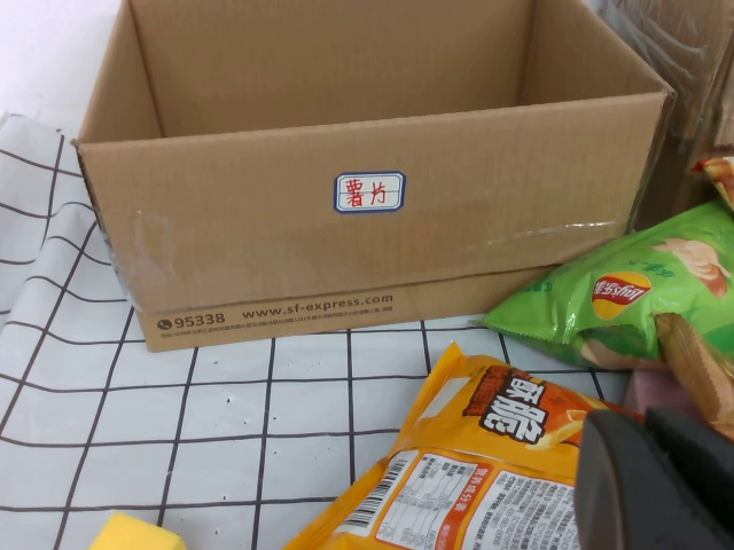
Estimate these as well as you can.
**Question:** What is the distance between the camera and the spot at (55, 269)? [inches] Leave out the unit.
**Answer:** 18.7

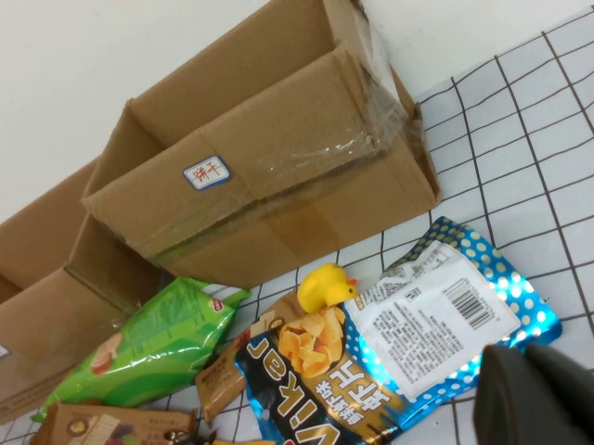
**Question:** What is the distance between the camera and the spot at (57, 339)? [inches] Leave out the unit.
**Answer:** 24.1

